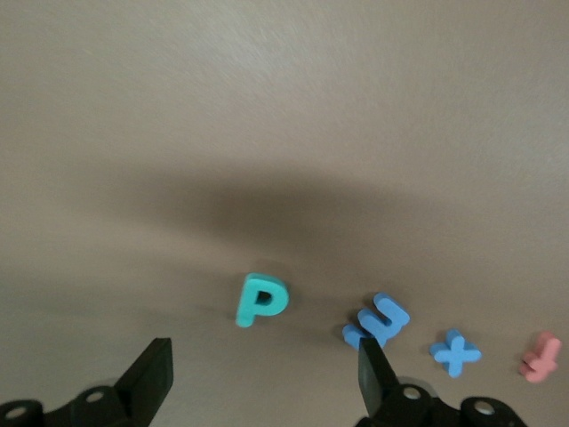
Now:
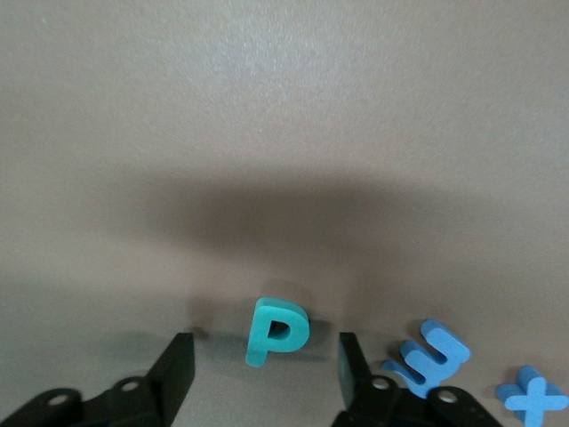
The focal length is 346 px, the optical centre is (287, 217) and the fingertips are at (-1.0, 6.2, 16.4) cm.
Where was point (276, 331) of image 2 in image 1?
[262, 299]
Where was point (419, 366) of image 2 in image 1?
[370, 328]
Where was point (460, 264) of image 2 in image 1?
[404, 250]
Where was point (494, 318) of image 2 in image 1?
[429, 292]
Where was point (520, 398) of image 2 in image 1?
[446, 353]
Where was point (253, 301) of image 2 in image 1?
[244, 275]
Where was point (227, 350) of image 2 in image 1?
[220, 313]
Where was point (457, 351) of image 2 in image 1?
[400, 317]
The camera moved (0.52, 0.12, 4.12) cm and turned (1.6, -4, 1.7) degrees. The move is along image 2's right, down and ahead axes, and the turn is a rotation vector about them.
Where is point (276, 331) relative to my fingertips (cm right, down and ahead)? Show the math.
In image 1: (262, 299)
Lens distortion: small
Without the rotation = (262, 299) rotated by (-1.6, 4, -1.7) degrees = (289, 309)
Shift in y = 309 − 331 = -22 px
Pixels from centre = 309 − 217 = 92 px
Depth = (focal length × move down − pixels from centre × move ahead) / shift = (346 × 0.12 − 92 × 4.12) / (-22) = (41.52 − 379.04) / (-22) = -337.52 / (-22) = 15.3 cm
Right of the camera = (x − centre x) × depth / focal length = (276 − 287) × 15.3 / 346 = -0.5 cm
Down from the camera = (y − centre y) × depth / focal length = (331 − 217) × 15.3 / 346 = 5.0 cm
Offset = (right, down, depth) − fingertips = (-0.5, 5.0, 15.3) − (-1.0, 6.2, 16.4) = (0.5, -1.2, -1.1) cm
Between the fingers? maybe
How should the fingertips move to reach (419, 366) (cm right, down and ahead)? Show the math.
In image 1: (370, 328)
Lens distortion: small
Without the rotation = (370, 328) rotated by (-1.6, 4, -1.7) degrees = (400, 338)
Shift in y = 338 − 366 = -28 px
Pixels from centre = 338 − 217 = 121 px
Depth = (focal length × move down − pixels from centre × move ahead) / shift = (346 × 0.12 − 121 × 4.12) / (-28) = (41.52 − 498.52) / (-28) = -457 / (-28) = 16.3 cm
Right of the camera = (x − centre x) × depth / focal length = (419 − 287) × 16.3 / 346 = 6.2 cm
Down from the camera = (y − centre y) × depth / focal length = (366 − 217) × 16.3 / 346 = 7.0 cm
Offset = (right, down, depth) − fingertips = (6.2, 7.0, 16.3) − (-1.0, 6.2, 16.4) = (7.2, 0.8, -0.1) cm
Between the fingers? no
